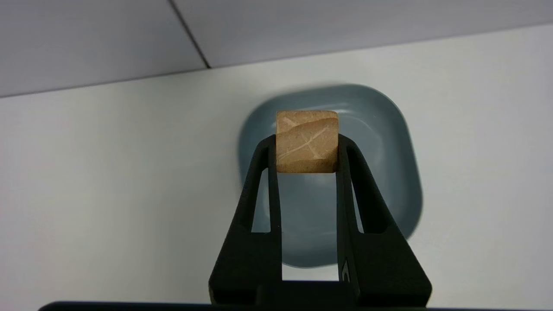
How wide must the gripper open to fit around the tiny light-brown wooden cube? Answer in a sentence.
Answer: Side to side, the width of the tiny light-brown wooden cube is about 2.4 cm.
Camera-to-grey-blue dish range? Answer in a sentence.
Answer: The range from the camera to the grey-blue dish is 24.0 cm.
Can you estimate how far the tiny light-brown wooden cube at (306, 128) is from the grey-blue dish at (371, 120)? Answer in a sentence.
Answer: The tiny light-brown wooden cube at (306, 128) lies at a distance from the grey-blue dish at (371, 120) of about 14.7 cm.
